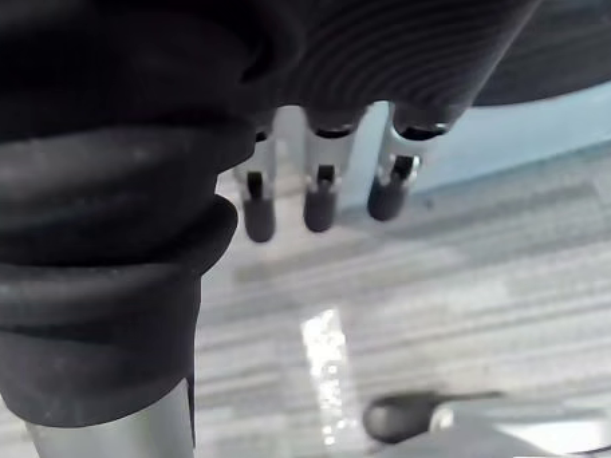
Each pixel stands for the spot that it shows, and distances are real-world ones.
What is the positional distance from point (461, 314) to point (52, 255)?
1.900 ft

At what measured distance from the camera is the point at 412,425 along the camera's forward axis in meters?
0.509

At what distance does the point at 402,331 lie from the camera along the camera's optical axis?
569 millimetres

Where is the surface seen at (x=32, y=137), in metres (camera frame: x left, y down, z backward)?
(0.029, -0.010, -0.044)

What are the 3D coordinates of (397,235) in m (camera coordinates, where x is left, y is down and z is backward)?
(-0.135, 0.010, -0.613)

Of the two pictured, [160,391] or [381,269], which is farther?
[381,269]

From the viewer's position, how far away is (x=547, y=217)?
0.582 m

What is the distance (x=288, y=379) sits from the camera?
0.582 meters

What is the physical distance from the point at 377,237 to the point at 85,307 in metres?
0.579

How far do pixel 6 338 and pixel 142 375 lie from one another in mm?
21

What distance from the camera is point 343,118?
10.7 centimetres

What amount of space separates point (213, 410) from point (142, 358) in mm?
599

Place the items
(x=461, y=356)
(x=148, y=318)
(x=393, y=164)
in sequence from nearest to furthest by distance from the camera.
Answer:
(x=148, y=318) < (x=393, y=164) < (x=461, y=356)

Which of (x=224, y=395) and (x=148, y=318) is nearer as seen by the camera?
(x=148, y=318)

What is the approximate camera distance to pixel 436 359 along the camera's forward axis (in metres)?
0.551

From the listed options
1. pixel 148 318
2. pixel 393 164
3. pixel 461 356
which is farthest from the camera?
pixel 461 356

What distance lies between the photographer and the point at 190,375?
77 mm

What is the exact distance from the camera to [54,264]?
54 mm

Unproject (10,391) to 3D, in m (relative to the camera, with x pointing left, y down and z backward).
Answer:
(0.048, 0.026, -0.062)

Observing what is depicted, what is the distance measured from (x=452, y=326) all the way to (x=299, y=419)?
253mm

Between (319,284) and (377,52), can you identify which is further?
(319,284)

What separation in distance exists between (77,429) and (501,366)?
1.890 ft

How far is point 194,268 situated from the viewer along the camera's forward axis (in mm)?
64
